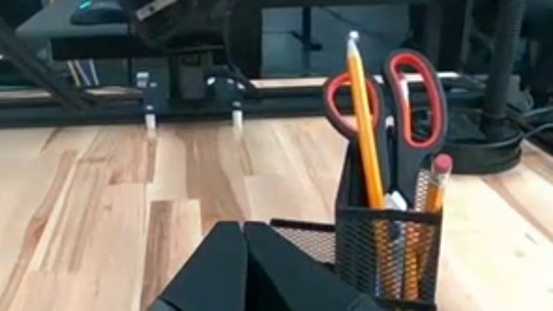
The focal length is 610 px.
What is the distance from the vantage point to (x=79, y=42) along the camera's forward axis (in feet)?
3.231

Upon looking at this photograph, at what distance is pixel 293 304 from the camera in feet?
0.244

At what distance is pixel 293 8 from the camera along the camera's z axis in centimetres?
114.9

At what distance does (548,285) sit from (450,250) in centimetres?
6.8

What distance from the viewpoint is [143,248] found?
1.502ft

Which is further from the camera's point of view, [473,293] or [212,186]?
[212,186]

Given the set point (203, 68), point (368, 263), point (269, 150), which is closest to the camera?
point (368, 263)

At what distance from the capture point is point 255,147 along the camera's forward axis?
663 millimetres

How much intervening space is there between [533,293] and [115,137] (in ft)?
1.478

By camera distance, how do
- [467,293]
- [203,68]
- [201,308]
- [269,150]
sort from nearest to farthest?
[201,308] → [467,293] → [269,150] → [203,68]

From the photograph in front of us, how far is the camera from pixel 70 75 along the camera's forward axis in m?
0.707

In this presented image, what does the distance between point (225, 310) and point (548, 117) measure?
0.677 metres

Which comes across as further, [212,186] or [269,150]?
[269,150]

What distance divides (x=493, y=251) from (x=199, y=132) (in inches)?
13.85

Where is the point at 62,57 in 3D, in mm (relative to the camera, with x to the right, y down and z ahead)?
(-365, -168, 994)

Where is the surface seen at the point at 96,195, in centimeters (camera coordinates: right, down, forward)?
(-16.6, 3.7, 54.3)

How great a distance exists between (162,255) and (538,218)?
30.7 cm

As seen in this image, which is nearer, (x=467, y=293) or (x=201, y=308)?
(x=201, y=308)

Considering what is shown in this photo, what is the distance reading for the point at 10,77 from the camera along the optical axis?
2.599ft

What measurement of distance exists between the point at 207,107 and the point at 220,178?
167mm

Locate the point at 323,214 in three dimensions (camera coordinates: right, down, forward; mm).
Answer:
(37, 49, 525)

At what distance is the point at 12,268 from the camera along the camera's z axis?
0.421m

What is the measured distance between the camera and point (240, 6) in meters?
1.016
